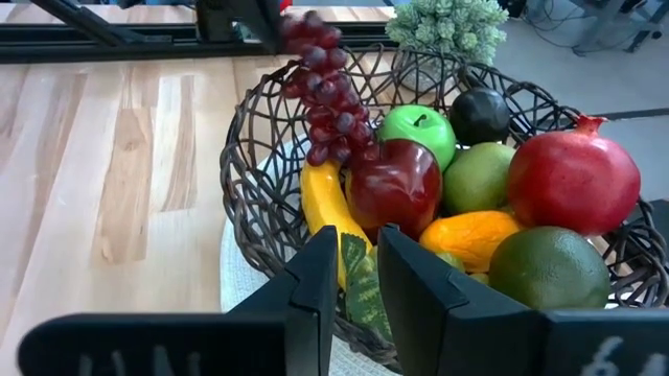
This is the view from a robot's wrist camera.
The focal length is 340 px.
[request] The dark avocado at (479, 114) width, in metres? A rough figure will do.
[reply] Looks like 0.05 metres.
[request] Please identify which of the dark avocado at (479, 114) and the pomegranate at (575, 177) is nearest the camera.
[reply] It's the pomegranate.
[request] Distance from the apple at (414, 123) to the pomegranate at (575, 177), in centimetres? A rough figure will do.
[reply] I'd say 13 centimetres.
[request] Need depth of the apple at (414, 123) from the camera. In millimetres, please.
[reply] Roughly 314 millimetres from the viewpoint.
